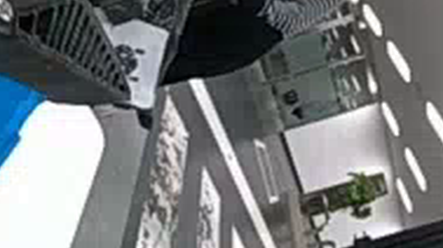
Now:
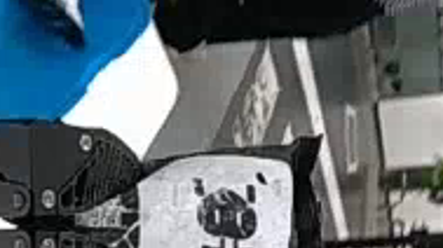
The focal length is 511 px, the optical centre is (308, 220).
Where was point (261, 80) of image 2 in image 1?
[168, 128]
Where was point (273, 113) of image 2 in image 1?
[186, 158]
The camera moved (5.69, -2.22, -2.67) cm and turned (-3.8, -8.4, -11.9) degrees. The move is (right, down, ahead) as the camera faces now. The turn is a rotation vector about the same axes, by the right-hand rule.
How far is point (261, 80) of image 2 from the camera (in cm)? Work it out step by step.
Same point in image 1: (168, 128)
Lens distortion: small
With the camera's turn undone = (168, 128) rotated by (3.8, 8.4, 11.9) degrees = (269, 76)
Parallax in x = 269 - 261 = 8 px, too small to triangulate
Depth by eye: about 383.1 cm
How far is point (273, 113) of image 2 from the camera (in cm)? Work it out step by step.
Same point in image 1: (186, 158)
Lens distortion: small
With the camera's turn undone = (186, 158) rotated by (3.8, 8.4, 11.9) degrees = (280, 109)
Parallax in x = 280 - 273 = 7 px, too small to triangulate
Depth by eye: about 403.2 cm
